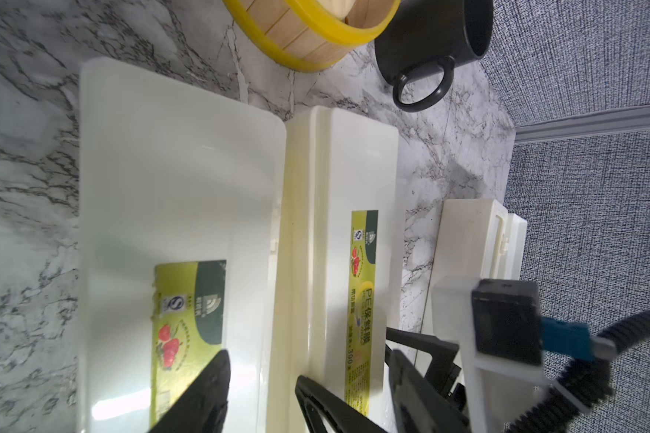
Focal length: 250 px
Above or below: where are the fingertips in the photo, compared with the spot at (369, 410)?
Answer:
In the photo, the fingertips are above the spot at (369, 410).
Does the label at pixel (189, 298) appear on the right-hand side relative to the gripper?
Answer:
No.
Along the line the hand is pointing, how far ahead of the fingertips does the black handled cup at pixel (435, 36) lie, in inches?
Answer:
I'd say 9.1in.
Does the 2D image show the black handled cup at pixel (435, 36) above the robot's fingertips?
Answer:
Yes.
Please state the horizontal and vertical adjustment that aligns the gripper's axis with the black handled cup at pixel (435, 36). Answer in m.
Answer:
Move 0.128m right and 0.131m up.
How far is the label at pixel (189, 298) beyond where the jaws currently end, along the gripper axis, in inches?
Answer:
About 0.8in.
